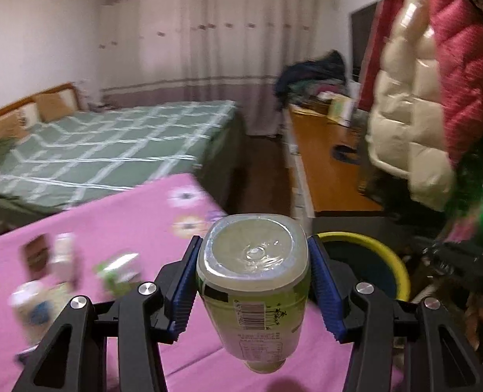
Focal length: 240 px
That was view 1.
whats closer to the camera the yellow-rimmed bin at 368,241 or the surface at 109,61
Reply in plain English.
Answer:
The yellow-rimmed bin at 368,241.
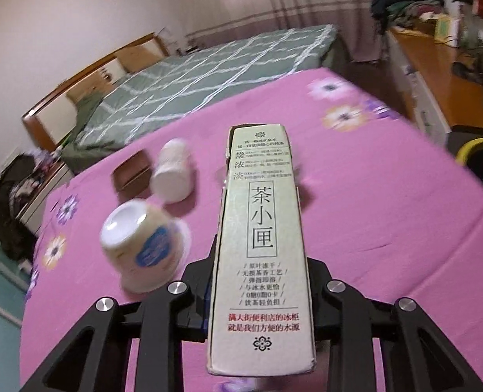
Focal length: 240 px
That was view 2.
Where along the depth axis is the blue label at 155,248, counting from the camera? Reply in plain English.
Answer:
Depth: 0.187 metres.
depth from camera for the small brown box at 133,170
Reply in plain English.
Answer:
Maybe 0.333 metres.
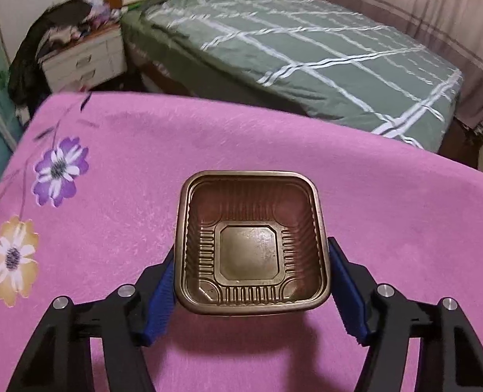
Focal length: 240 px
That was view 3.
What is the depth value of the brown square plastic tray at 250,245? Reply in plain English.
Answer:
The camera is 0.127 metres from the brown square plastic tray at 250,245.
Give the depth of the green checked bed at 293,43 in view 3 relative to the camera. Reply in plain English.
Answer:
Somewhere near 0.771 metres.
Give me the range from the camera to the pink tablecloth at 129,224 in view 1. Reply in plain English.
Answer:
Roughly 0.422 metres.
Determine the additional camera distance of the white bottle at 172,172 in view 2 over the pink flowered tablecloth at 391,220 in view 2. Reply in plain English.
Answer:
Around 0.075 metres, I think.
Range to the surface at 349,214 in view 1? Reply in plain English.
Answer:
The camera is 0.732 metres from the surface at 349,214 in view 1.
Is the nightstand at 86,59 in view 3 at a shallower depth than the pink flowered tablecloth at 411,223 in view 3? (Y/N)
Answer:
N.
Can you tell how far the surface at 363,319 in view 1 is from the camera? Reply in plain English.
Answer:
About 0.061 metres from the camera.
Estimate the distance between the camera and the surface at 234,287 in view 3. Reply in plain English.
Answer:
Approximately 0.112 metres.
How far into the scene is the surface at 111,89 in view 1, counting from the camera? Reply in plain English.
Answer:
2.857 metres.
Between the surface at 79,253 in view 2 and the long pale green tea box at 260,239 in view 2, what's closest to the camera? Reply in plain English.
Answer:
The long pale green tea box at 260,239 in view 2 is nearer.
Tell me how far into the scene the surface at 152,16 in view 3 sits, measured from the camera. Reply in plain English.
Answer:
About 1.011 metres.
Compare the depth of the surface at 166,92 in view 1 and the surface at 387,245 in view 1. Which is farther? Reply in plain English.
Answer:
The surface at 166,92 in view 1, it's more distant.
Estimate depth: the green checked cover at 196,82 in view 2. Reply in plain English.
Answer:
I'd estimate 1.333 metres.
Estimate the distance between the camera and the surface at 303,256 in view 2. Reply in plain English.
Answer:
I'd estimate 0.081 metres.
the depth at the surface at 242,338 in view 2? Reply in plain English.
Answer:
Looks like 0.064 metres.
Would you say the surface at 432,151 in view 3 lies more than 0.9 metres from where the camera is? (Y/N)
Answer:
N.
